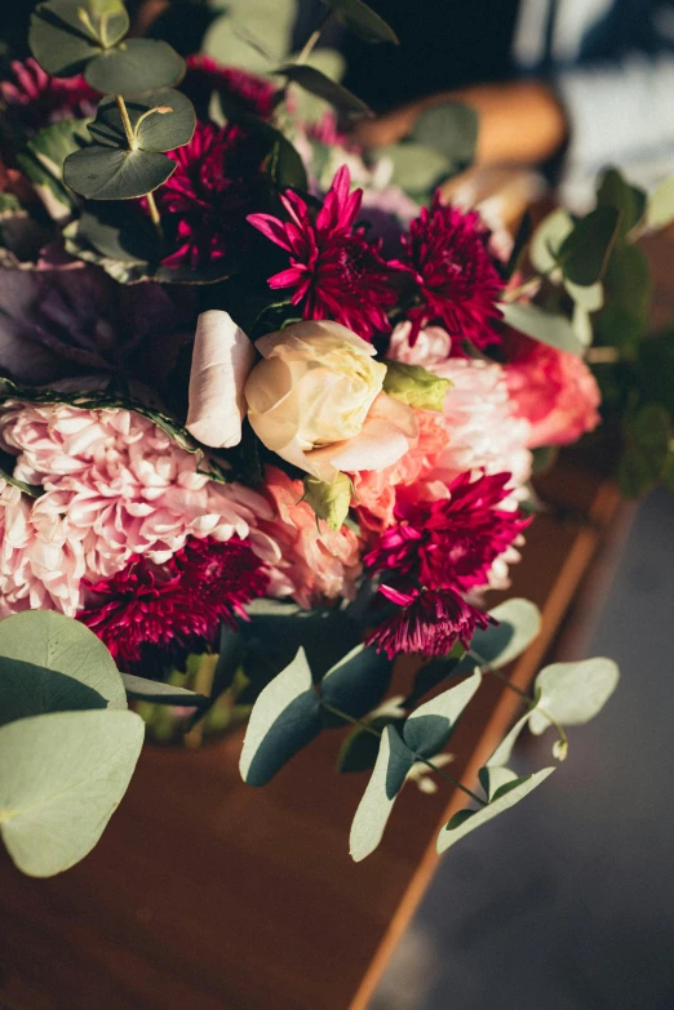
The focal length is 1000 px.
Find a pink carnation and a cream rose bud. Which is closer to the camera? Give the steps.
Pink carnation: at (307, 547), depth ≈ 31.7 cm
Cream rose bud: at (326, 401), depth ≈ 28.4 cm
Comparison: 28.4 < 31.7
Answer: cream rose bud
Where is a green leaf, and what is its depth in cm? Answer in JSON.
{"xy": [280, 722], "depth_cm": 33.9}
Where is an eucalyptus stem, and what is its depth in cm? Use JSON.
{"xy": [417, 756], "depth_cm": 34.4}
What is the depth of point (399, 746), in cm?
33.6
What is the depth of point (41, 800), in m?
0.28
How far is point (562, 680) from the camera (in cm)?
37.6
